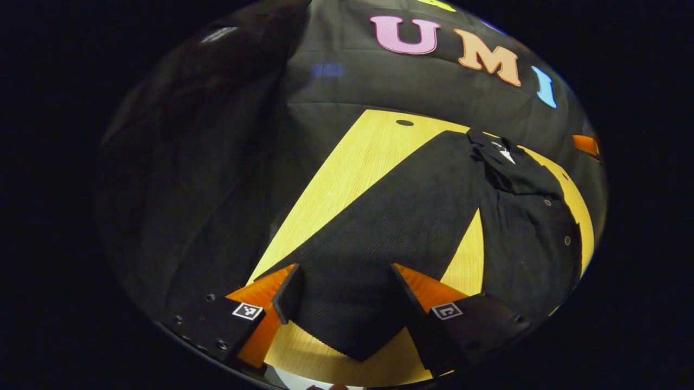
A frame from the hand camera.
[INFO] the table near (x=368, y=162) range from camera (centimeters): 27
[INFO] lens-to-spot at pixel (x=428, y=89) distance (centimeters): 52
[INFO] the spot at pixel (x=460, y=173) depth estimate (centimeters): 24
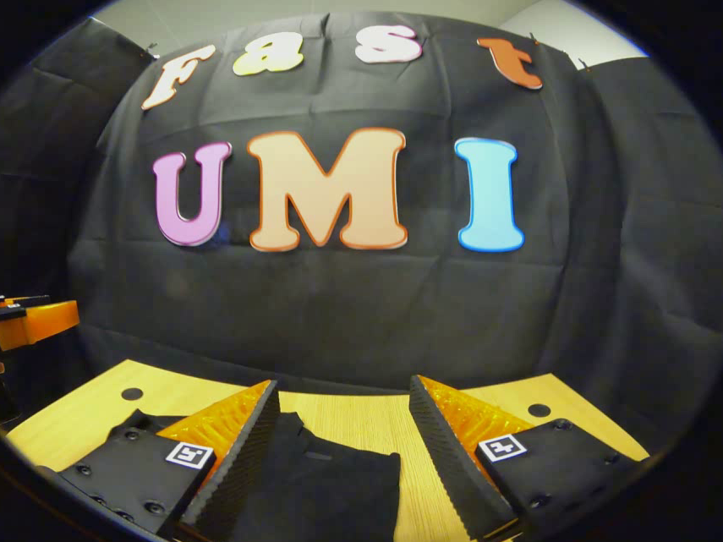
[INFO] the black garment near (x=317, y=490) range from camera (centimeters): 23
[INFO] lens-to-worktop near (x=359, y=418) distance (centimeters): 43
[INFO] the spot at pixel (x=511, y=126) depth estimate (centimeters): 54
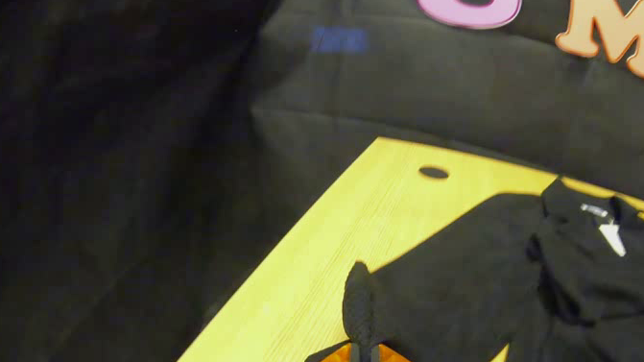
[INFO] the white tag near (x=610, y=236) range from camera (centimeters): 26
[INFO] lens-to-spot at pixel (x=260, y=323) distance (centimeters): 22
[INFO] the spot at pixel (x=622, y=131) depth estimate (centimeters): 46
